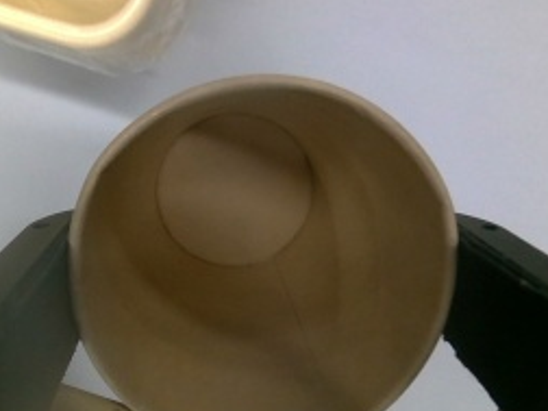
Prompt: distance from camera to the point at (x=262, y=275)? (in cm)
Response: The depth of the point at (x=262, y=275) is 17.9 cm.

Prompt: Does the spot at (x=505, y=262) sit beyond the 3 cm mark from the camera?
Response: Yes

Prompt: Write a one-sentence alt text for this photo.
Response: A view from above into an empty tan cup between two dark gripper fingers.

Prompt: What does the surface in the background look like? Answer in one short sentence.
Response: It is a plain, pale whitish surface.

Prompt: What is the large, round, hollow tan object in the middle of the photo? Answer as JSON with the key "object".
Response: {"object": "cup"}

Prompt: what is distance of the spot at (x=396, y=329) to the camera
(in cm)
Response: The z-distance from the camera to the spot at (x=396, y=329) is 10.4 cm.

